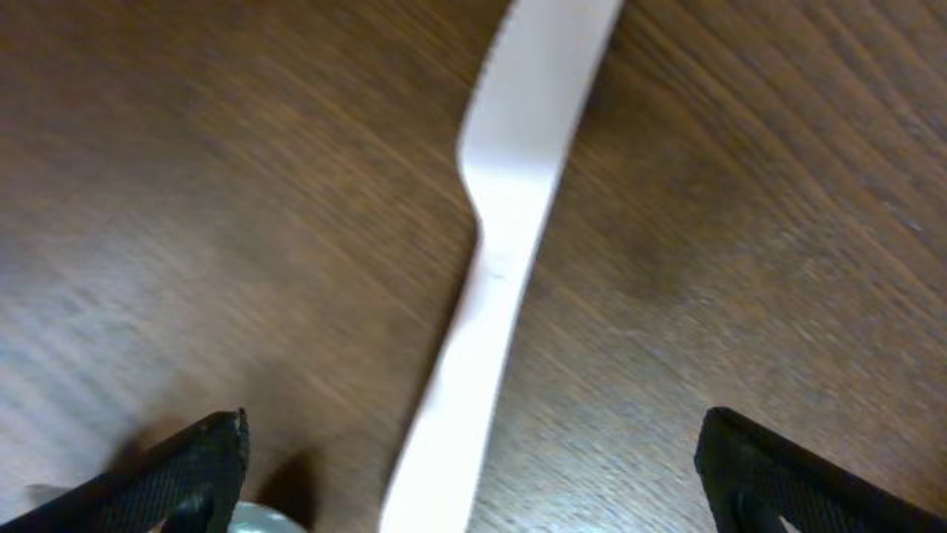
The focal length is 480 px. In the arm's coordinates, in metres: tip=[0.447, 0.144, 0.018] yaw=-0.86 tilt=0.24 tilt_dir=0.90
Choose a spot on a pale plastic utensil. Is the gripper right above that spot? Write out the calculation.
Pale plastic utensil: pixel (540, 65)
Where the gripper would land: (476, 380)
Error right in the picture ≈ 0.013 m
Error up in the picture ≈ 0.073 m
Picture right, in the arm's axes = (cos(yaw), sin(yaw)) = (cos(-0.86), sin(-0.86)) = (0.652, -0.758)
Picture up, in the arm's axes = (-sin(yaw), cos(yaw)) = (0.758, 0.652)
Move = error right × picture right + error up × picture up = 0.013 × (0.652, -0.758) + 0.073 × (0.758, 0.652) = (0.064, 0.038) m
Target = tip + move = (0.447, 0.144) + (0.064, 0.038) = (0.511, 0.182) m
Length of the move = √(0.064² + 0.038²) = 0.074 m
Lined up (within 0.02 m)? 0.074 ≥ 0.02, so no
